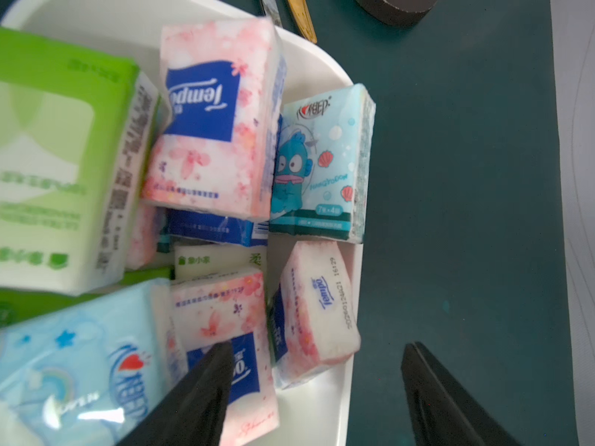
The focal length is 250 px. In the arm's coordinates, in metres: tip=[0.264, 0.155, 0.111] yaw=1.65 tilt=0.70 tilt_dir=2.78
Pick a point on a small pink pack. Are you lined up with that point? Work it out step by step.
Small pink pack: pixel (315, 309)
Where the gripper would land if lowered straight down: (305, 345)
Gap right in the image ≈ 0.005 m
Gap up in the image ≈ 0.015 m
Image right, in the arm's axes = (cos(yaw), sin(yaw)) = (cos(1.65), sin(1.65)) = (-0.079, 0.997)
Image up, in the arm's axes = (-sin(yaw), cos(yaw)) = (-0.997, -0.079)
Move = gap right × image right + gap up × image up = 0.005 × (-0.079, 0.997) + 0.015 × (-0.997, -0.079) = (-0.015, 0.004) m
Target = tip + move = (0.264, 0.155) + (-0.015, 0.004) = (0.249, 0.159) m
Distance to move = √((-0.015)² + 0.004²) = 0.016 m
Lined up (within 0.02 m)? 0.016 < 0.02, so yes
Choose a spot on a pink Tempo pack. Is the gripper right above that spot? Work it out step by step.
Pink Tempo pack: pixel (214, 127)
Where the gripper would land if lowered straight down: (305, 345)
Gap right in the image ≈ -0.044 m
Gap up in the image ≈ 0.084 m
Image right, in the arm's axes = (cos(yaw), sin(yaw)) = (cos(1.65), sin(1.65)) = (-0.079, 0.997)
Image up, in the arm's axes = (-sin(yaw), cos(yaw)) = (-0.997, -0.079)
Move = gap right × image right + gap up × image up = -0.044 × (-0.079, 0.997) + 0.084 × (-0.997, -0.079) = (-0.080, -0.051) m
Target = tip + move = (0.264, 0.155) + (-0.080, -0.051) = (0.184, 0.104) m
Distance to move = √((-0.080)² + (-0.051)²) = 0.095 m
Lined up (within 0.02 m)? 0.095 ≥ 0.02, so no
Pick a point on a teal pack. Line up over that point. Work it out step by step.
Teal pack: pixel (320, 162)
Where the gripper would land if lowered straight down: (305, 345)
Gap right in the image ≈ 0.009 m
Gap up in the image ≈ 0.084 m
Image right, in the arm's axes = (cos(yaw), sin(yaw)) = (cos(1.65), sin(1.65)) = (-0.079, 0.997)
Image up, in the arm's axes = (-sin(yaw), cos(yaw)) = (-0.997, -0.079)
Move = gap right × image right + gap up × image up = 0.009 × (-0.079, 0.997) + 0.084 × (-0.997, -0.079) = (-0.084, 0.002) m
Target = tip + move = (0.264, 0.155) + (-0.084, 0.002) = (0.180, 0.157) m
Distance to move = √((-0.084)² + 0.002²) = 0.084 m
Lined up to begin with (within 0.02 m)? 0.084 ≥ 0.02, so no
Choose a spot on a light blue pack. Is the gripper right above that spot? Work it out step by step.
Light blue pack: pixel (45, 367)
Where the gripper would land if lowered straight down: (305, 345)
Gap right in the image ≈ -0.088 m
Gap up in the image ≈ 0.005 m (as if seen from straight overhead; perspective puts the point's pixel below the landing spot)
Image right, in the arm's axes = (cos(yaw), sin(yaw)) = (cos(1.65), sin(1.65)) = (-0.079, 0.997)
Image up, in the arm's axes = (-sin(yaw), cos(yaw)) = (-0.997, -0.079)
Move = gap right × image right + gap up × image up = -0.088 × (-0.079, 0.997) + 0.005 × (-0.997, -0.079) = (0.002, -0.088) m
Target = tip + move = (0.264, 0.155) + (0.002, -0.088) = (0.266, 0.067) m
Distance to move = √(0.002² + (-0.088)²) = 0.088 m
Lined up (within 0.02 m)? 0.088 ≥ 0.02, so no
